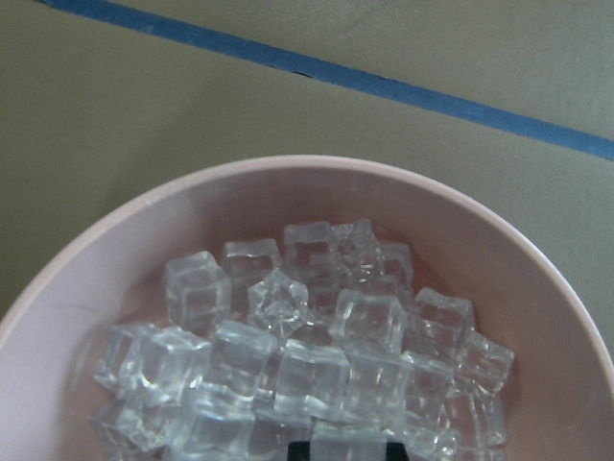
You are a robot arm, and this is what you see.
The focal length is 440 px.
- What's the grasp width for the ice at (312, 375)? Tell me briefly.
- About 2.6 cm across.
